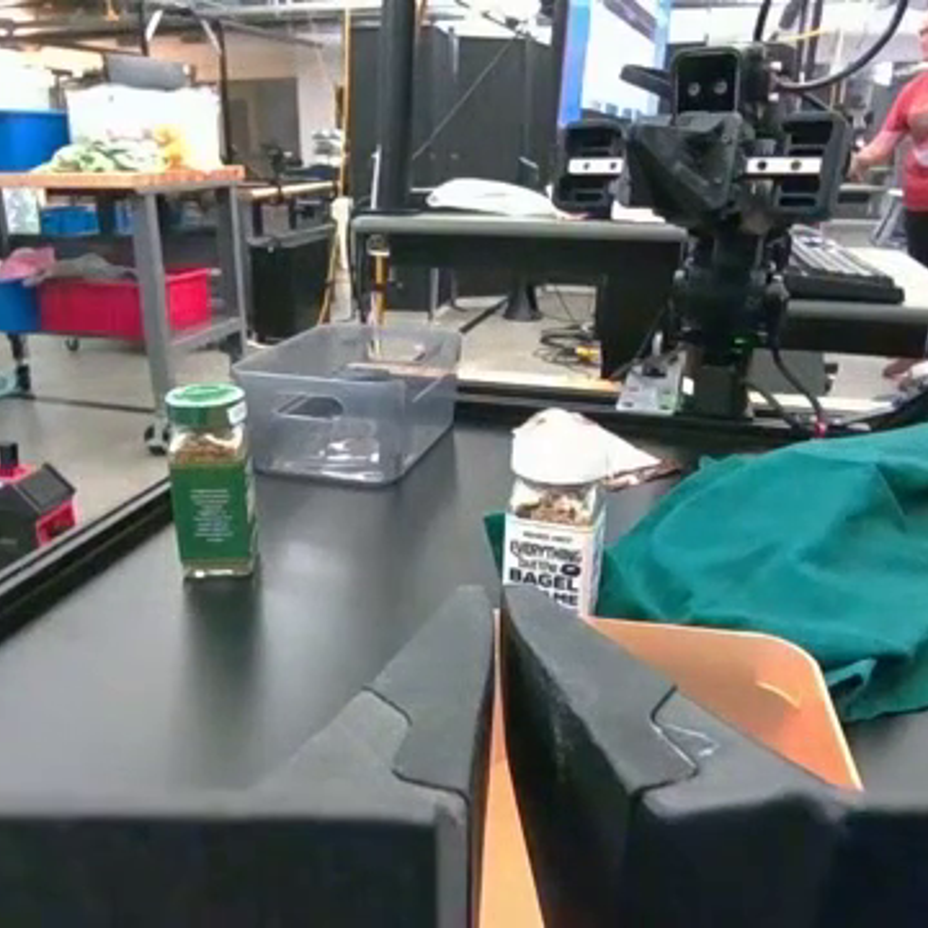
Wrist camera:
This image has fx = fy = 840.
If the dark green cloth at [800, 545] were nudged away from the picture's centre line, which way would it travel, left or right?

right

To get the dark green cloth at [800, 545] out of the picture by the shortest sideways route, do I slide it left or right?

right

